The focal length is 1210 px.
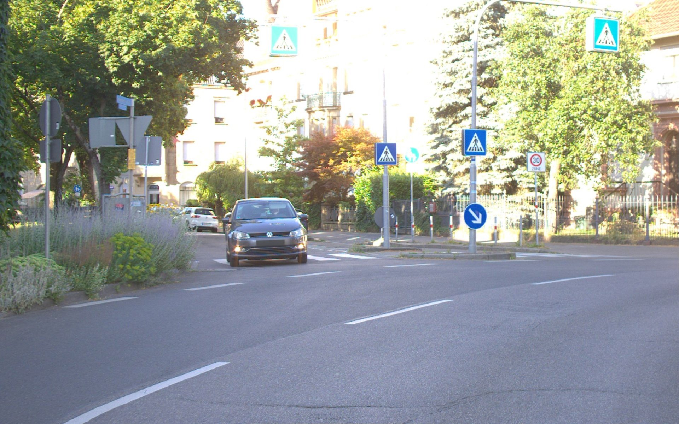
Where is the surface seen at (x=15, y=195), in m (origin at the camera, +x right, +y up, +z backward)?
(-4.29, 0.17, -16.15)

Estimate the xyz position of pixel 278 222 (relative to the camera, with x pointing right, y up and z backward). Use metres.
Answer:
(-1.22, -0.30, -25.29)

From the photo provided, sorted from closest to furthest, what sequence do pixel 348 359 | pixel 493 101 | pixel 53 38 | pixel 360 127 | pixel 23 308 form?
pixel 348 359
pixel 23 308
pixel 53 38
pixel 493 101
pixel 360 127

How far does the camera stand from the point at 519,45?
4772cm

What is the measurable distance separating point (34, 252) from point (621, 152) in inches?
979

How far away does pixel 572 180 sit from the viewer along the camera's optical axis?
132ft

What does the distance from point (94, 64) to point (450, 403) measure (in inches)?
1221

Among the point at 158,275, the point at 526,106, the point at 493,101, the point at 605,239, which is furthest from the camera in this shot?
the point at 526,106

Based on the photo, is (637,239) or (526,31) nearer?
(637,239)

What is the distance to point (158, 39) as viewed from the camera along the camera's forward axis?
3732 centimetres

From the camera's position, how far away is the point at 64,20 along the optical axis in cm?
3882

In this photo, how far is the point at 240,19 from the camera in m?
41.8

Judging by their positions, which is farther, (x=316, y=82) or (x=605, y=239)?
(x=316, y=82)

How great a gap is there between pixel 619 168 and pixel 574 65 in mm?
4262

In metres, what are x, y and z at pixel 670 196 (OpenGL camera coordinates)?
(12.17, 0.39, -44.28)

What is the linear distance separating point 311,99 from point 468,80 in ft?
111

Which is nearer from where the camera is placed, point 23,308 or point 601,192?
point 23,308

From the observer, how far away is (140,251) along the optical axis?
18.7m

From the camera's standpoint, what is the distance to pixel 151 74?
38.4 m

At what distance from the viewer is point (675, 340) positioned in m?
11.9

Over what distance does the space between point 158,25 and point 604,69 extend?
45.5 feet

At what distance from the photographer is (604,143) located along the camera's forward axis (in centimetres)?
3878

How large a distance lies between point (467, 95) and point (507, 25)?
11.0 ft
